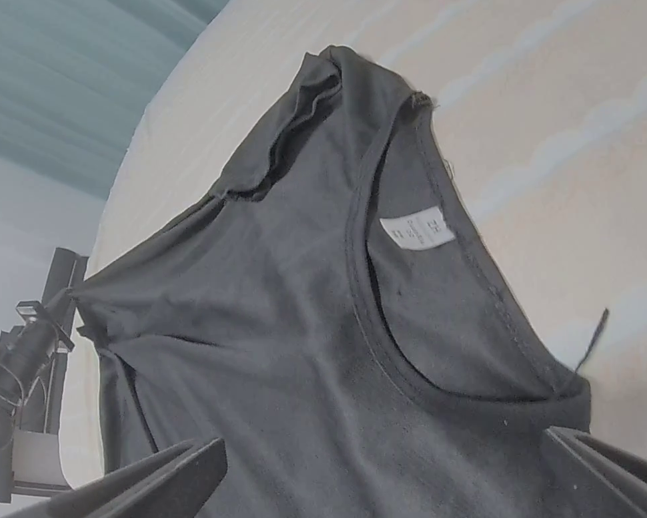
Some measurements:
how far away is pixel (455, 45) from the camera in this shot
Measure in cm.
19.3 cm
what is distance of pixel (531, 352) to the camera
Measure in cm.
11.3 cm
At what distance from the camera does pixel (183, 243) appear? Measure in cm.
35.6 cm
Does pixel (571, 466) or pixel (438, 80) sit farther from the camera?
pixel (438, 80)
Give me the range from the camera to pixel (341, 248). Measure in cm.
19.6 cm
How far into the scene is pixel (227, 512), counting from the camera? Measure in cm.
20.2 cm
